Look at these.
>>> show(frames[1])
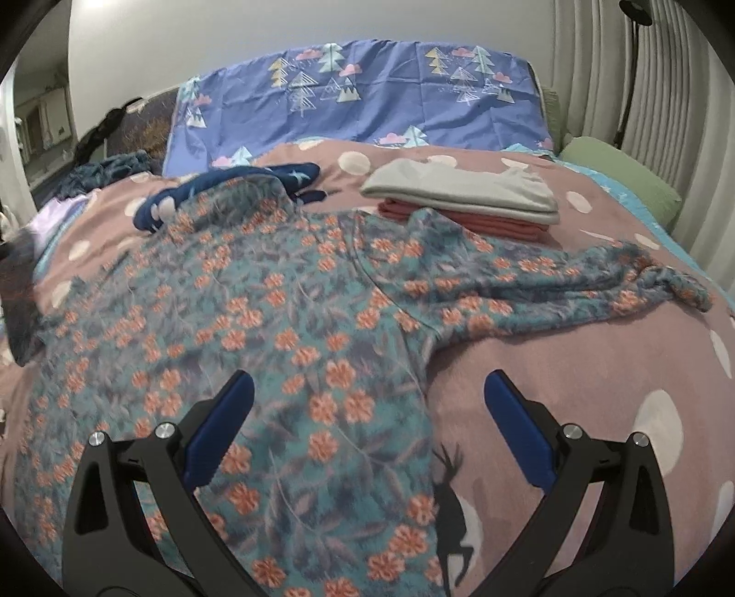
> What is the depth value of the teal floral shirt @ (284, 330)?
21.3 centimetres
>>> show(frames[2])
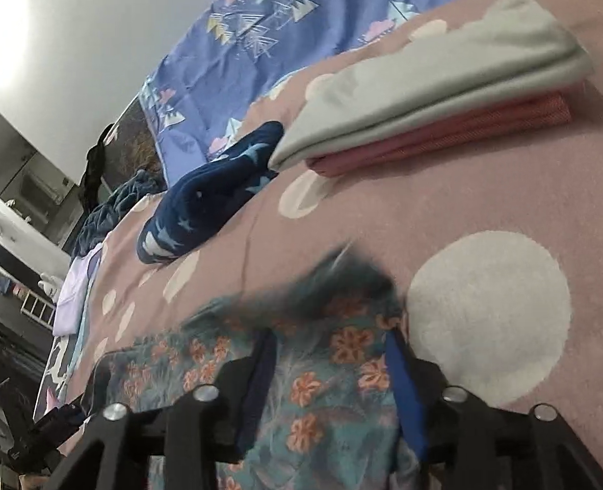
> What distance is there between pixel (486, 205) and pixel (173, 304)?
32.2 centimetres
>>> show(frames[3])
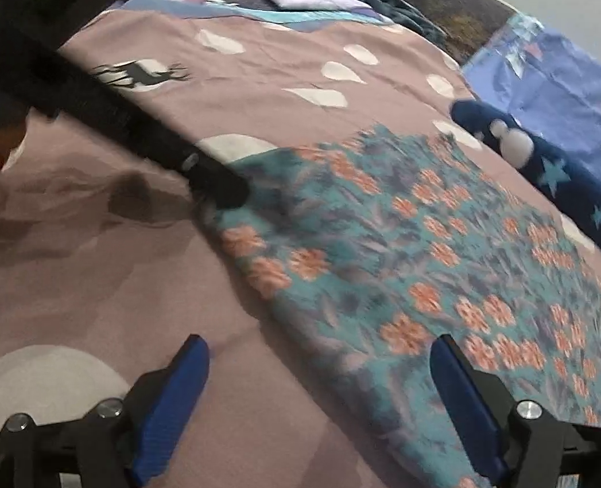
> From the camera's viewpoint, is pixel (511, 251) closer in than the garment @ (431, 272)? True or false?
False
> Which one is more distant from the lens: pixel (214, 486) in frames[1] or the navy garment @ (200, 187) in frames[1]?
The navy garment @ (200, 187) in frames[1]
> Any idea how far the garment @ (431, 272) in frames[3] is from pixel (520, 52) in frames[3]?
118.2 centimetres
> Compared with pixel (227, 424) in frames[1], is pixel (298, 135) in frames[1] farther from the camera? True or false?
True
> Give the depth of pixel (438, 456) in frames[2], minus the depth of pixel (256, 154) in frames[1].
-80.1 centimetres
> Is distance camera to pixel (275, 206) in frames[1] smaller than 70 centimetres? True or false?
True
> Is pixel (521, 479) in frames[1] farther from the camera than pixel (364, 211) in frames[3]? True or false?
False
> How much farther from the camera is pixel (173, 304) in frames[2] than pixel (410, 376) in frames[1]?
16.9 centimetres
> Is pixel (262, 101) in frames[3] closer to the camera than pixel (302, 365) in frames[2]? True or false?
False
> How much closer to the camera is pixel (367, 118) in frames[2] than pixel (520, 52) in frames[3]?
70.8 centimetres
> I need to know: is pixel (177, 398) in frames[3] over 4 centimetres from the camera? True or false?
True
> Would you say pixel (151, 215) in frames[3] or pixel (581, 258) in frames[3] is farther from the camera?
Pixel (581, 258) in frames[3]
